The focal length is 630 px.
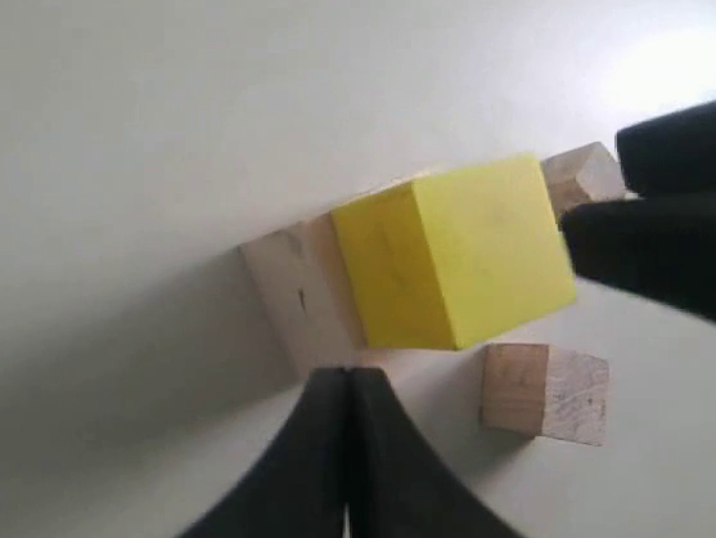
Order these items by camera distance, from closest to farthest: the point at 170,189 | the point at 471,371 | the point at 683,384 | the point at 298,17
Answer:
1. the point at 170,189
2. the point at 298,17
3. the point at 471,371
4. the point at 683,384

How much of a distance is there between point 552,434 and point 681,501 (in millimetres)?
190

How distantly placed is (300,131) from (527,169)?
0.497 ft

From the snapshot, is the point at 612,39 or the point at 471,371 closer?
the point at 471,371

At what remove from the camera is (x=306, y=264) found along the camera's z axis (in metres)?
0.267

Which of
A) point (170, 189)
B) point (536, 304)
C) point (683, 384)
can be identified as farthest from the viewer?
point (683, 384)

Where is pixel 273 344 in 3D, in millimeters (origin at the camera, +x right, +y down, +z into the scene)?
(-44, 39, 327)

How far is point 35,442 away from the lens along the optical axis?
0.886 feet

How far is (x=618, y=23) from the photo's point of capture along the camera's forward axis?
1.623 ft

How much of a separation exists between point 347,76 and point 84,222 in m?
0.170

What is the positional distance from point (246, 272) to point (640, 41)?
0.382 meters

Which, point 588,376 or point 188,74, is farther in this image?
point 588,376

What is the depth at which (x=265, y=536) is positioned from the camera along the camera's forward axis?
67 mm

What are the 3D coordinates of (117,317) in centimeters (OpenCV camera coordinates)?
(-11.0, 2.2, 29.1)

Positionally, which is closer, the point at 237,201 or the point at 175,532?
the point at 175,532

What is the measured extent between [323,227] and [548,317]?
0.222m

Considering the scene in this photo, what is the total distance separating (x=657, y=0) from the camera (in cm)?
52.2

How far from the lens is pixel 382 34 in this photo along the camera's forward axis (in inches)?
15.09

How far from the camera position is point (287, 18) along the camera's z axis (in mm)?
352

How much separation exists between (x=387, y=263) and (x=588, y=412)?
19.4 cm

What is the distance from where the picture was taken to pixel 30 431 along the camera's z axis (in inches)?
10.60

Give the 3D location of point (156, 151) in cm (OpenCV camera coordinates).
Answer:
(-9.9, -5.8, 30.8)

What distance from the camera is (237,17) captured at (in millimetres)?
337
